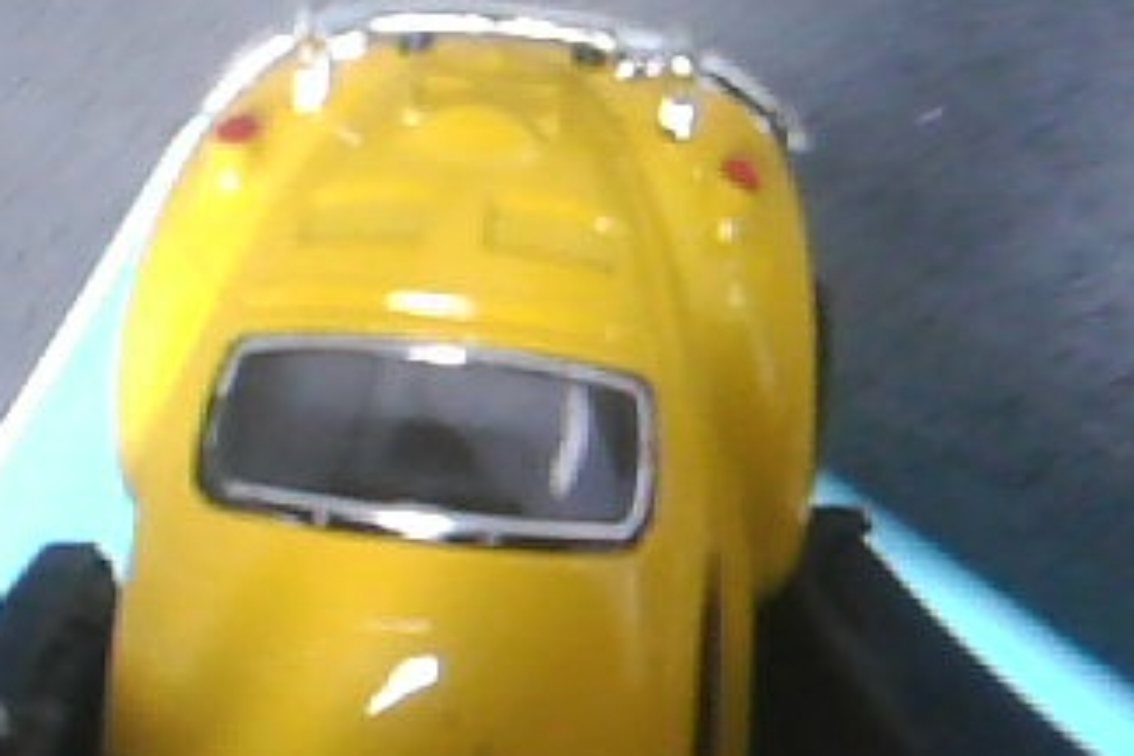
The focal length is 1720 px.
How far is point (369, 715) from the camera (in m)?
0.091
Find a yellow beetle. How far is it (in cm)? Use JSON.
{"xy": [439, 649], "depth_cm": 9.1}
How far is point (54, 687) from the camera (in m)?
0.090
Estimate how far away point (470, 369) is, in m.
0.097
